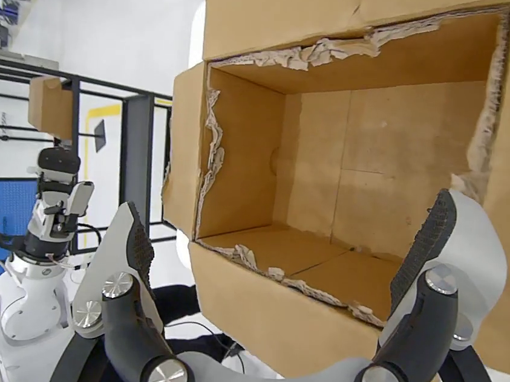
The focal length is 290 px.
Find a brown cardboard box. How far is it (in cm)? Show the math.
Pixel: (50, 107)
Opposite edges: (50, 77), (50, 134)
Apparent span = 134 - 77 = 57 px
Physical span ≈ 22.0 cm
Distance = focal length * physical span / apparent span = 290 * 22.0 / 57 = 111.9 cm
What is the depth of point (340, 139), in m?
0.401
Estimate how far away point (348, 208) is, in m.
0.398
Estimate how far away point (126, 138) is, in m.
1.458
